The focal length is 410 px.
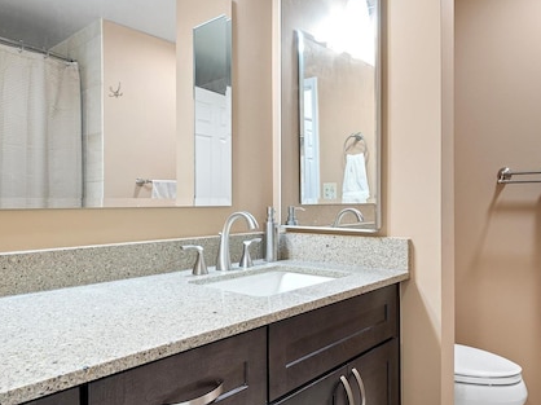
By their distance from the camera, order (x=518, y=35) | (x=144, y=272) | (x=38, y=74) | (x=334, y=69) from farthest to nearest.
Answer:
(x=518, y=35) > (x=334, y=69) > (x=144, y=272) > (x=38, y=74)

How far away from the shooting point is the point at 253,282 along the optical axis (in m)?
1.48

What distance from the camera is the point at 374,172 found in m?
1.49

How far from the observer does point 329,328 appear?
1075mm

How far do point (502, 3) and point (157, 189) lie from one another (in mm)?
2007

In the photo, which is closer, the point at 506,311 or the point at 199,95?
the point at 199,95

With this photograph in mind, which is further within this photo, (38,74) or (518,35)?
(518,35)

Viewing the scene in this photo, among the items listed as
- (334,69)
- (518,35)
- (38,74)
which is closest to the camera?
(38,74)

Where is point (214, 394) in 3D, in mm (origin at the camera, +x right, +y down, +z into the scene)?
(-104, 353, 754)

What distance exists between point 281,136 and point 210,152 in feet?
1.23

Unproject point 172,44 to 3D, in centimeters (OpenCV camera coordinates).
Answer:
(-35, -56, 145)

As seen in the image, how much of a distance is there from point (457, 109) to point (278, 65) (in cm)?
110

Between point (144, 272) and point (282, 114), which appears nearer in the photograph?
point (144, 272)

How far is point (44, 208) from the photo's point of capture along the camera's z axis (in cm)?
112

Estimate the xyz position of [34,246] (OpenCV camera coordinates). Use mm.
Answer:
(-640, 119, 1096)

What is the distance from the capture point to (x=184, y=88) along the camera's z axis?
1.49m

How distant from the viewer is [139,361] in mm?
641

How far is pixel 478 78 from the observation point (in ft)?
7.30

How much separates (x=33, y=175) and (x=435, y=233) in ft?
4.00

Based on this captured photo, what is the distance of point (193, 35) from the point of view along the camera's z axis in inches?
59.7

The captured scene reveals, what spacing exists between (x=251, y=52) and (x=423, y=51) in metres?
0.71

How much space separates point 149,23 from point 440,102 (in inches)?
39.5

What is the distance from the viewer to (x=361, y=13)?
154 cm
